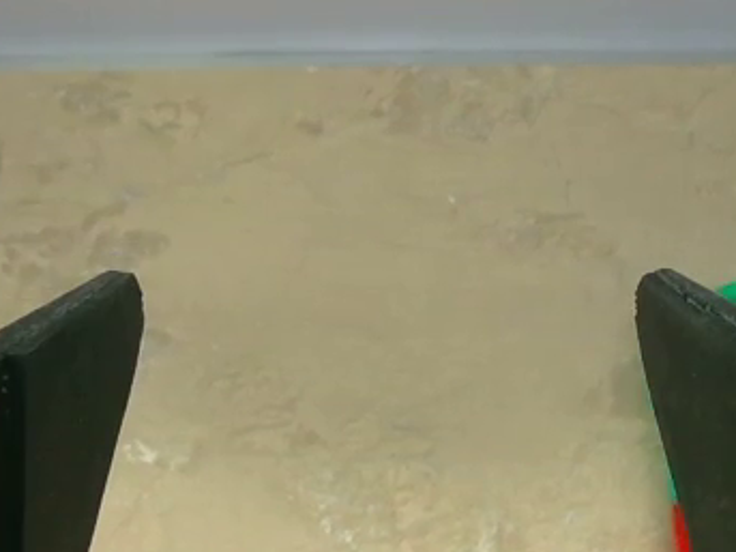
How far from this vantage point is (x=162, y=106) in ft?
2.352

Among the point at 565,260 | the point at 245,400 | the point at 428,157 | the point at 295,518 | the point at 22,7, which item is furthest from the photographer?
the point at 22,7

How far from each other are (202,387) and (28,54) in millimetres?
383

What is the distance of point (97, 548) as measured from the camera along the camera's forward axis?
0.532 meters

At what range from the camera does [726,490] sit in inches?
4.48

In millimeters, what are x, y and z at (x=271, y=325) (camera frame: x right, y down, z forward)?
(-68, 34, 602)

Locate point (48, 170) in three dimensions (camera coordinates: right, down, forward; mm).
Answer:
(-260, -86, 688)

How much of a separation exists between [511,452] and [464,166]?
0.231m

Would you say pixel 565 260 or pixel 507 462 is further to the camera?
pixel 565 260

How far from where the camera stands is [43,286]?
63.3 cm

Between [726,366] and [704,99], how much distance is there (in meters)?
0.635

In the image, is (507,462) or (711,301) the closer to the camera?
(711,301)

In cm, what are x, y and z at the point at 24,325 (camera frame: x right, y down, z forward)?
(-4.7, 0.7, 11.7)

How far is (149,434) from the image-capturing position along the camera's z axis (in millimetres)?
567

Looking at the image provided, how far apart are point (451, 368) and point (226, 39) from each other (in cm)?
36.8

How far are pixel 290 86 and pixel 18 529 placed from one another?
0.641 m

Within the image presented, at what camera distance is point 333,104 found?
2.309 ft

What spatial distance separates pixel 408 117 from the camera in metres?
0.691

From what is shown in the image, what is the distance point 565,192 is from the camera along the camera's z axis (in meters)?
0.643

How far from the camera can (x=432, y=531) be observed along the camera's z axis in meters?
0.523

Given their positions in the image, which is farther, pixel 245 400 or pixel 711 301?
pixel 245 400

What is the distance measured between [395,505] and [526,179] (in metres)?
0.269

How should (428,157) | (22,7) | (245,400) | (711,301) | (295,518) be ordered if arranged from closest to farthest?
1. (711,301)
2. (295,518)
3. (245,400)
4. (428,157)
5. (22,7)
